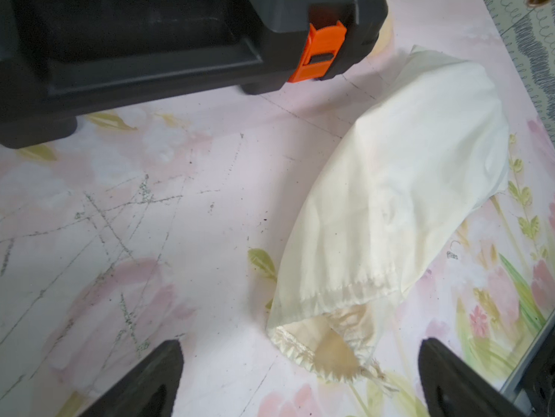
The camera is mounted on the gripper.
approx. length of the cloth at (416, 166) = 31.0 centimetres
